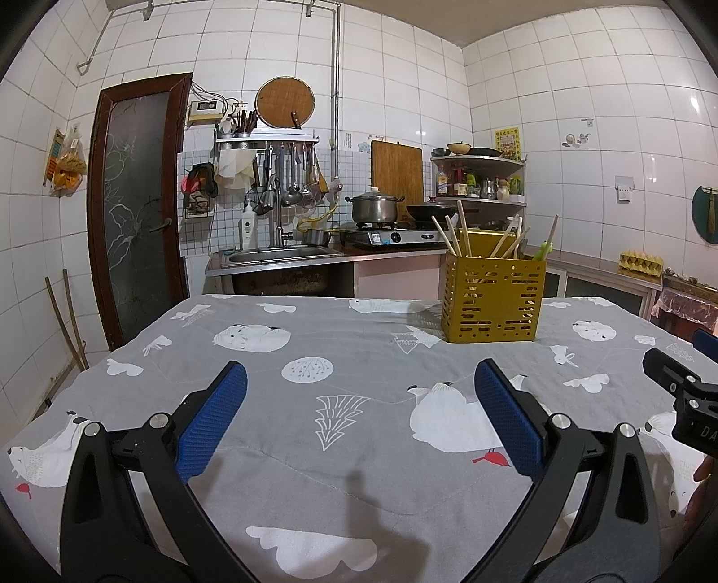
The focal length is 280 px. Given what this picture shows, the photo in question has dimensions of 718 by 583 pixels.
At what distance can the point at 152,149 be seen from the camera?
1106 mm

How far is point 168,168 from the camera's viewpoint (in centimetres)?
117.8

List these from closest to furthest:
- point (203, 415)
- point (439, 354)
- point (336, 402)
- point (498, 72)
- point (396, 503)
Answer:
point (203, 415) → point (396, 503) → point (336, 402) → point (439, 354) → point (498, 72)

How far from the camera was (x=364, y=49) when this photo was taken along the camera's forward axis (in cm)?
148.7

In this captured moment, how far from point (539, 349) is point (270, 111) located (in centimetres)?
169.8

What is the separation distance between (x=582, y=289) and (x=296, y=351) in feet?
4.596

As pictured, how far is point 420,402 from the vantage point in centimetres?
26.0

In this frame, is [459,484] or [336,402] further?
[336,402]

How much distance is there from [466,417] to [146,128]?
187.3 cm

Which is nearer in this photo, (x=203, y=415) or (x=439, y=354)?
(x=203, y=415)

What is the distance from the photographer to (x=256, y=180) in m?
1.391

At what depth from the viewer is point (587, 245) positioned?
139.0 centimetres

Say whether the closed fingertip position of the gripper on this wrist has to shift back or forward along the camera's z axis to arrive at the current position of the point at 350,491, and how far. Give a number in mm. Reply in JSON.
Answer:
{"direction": "forward", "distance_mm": 25}

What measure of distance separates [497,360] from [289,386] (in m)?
0.263

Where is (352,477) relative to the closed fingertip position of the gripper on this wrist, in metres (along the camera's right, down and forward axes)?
(-0.005, 0.107, 0.038)

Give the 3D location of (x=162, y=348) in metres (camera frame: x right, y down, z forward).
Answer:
(-0.288, 0.092, 0.324)

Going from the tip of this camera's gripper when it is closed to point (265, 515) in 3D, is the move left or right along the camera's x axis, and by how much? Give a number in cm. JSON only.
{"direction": "left", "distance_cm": 6.1}

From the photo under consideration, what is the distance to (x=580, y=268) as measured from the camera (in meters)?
1.037

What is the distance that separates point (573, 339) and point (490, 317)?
171 mm

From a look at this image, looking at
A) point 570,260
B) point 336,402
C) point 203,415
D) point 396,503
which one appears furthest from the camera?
point 570,260

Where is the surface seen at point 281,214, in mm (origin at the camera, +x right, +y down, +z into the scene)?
(-440, -405, 1502)

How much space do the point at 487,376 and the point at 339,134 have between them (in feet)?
5.923

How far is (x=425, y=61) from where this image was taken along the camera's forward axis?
68.12 inches

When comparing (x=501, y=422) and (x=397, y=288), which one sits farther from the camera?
(x=397, y=288)

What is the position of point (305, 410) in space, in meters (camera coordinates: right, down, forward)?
(-0.052, 0.121, 0.246)

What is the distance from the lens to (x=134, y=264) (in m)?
1.212

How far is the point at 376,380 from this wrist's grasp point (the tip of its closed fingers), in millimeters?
185
